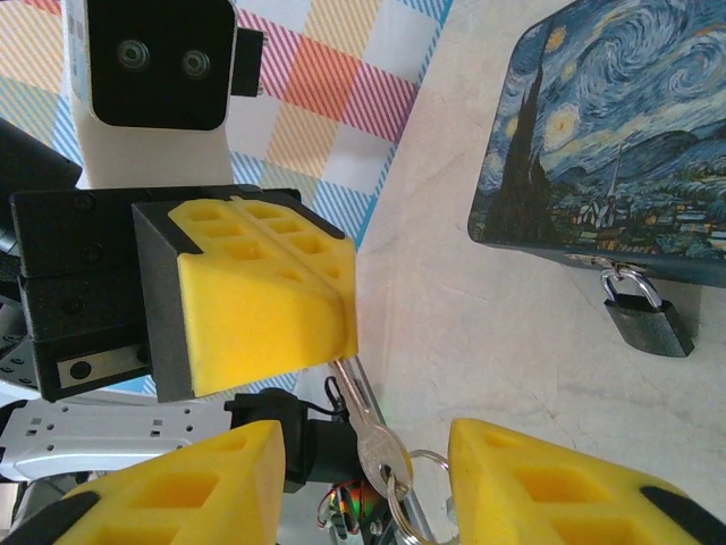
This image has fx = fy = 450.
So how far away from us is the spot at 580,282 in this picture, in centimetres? About 27.5 cm.
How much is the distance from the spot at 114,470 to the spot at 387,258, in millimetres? About 362 mm.
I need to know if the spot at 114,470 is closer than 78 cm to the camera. Yes.
